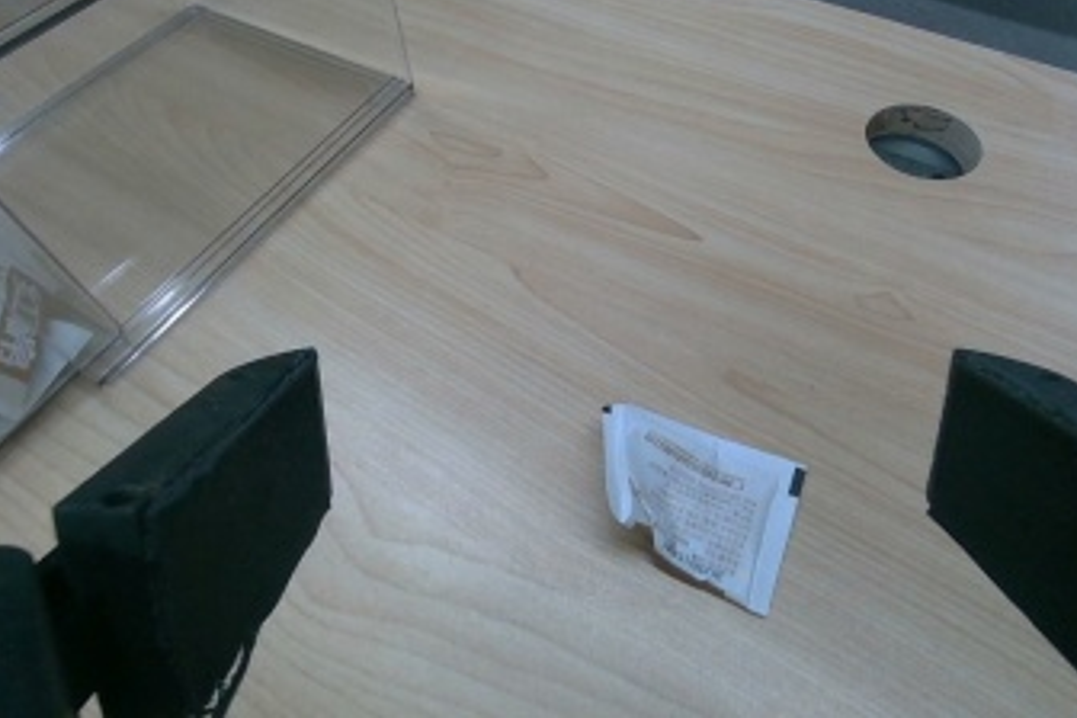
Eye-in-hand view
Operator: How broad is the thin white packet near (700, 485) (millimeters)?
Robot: 58 mm.
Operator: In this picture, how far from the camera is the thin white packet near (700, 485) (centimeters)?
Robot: 21.6 cm.
